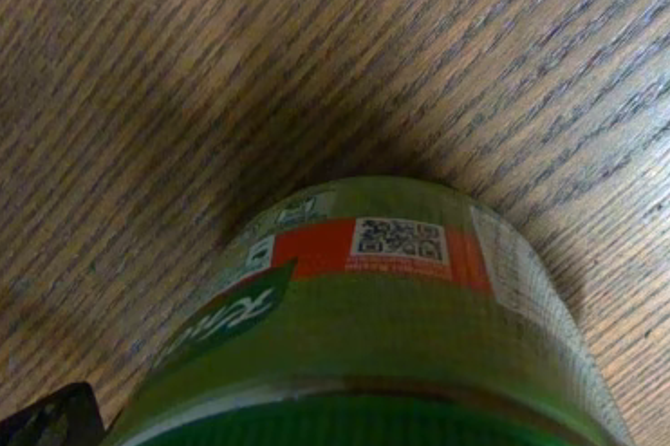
The horizontal offset in the image from the tool tip to the can near (371, 392) is 0.3 cm left.
